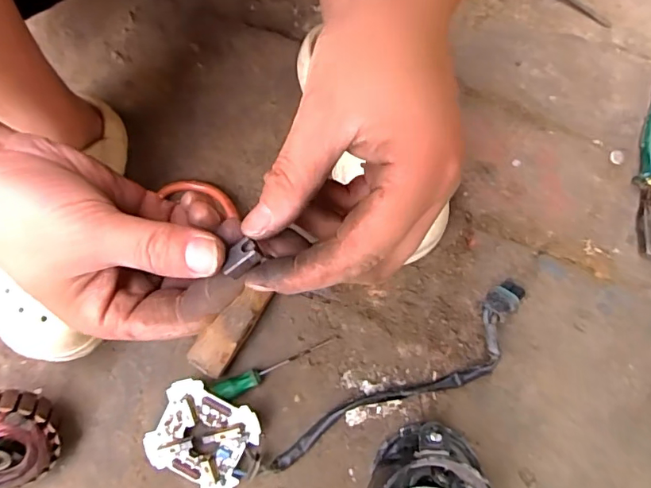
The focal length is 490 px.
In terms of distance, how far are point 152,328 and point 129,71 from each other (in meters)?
0.409

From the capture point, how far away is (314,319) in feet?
1.577

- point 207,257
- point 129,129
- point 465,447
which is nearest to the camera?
point 207,257

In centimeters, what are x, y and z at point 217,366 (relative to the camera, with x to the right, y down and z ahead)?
(-9.7, 10.9, 44.4)

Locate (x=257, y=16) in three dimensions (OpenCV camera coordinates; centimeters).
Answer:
(-7.6, -25.4, 54.6)

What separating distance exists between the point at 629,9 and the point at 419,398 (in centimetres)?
49.0

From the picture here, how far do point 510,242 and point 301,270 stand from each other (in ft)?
1.230

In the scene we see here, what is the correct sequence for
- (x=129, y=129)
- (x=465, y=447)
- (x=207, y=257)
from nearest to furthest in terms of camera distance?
(x=207, y=257)
(x=465, y=447)
(x=129, y=129)

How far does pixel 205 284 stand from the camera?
209 millimetres

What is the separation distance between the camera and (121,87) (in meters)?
0.524

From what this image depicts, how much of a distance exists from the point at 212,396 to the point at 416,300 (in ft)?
0.696

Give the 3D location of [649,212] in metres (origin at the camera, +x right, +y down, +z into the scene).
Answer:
(0.328, -0.032, 0.500)

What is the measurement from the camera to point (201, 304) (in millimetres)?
208

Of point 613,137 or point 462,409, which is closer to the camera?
point 462,409

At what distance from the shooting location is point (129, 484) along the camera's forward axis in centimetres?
45.3

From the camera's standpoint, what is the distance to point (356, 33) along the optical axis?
183 millimetres

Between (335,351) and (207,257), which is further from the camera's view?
(335,351)

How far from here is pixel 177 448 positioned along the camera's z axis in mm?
439

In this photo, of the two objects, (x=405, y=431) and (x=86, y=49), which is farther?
(x=86, y=49)

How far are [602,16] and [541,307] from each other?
0.339 m

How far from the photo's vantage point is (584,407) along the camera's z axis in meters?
0.473

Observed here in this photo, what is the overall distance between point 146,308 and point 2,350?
0.352 m

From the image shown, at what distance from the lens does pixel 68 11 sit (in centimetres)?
53.0
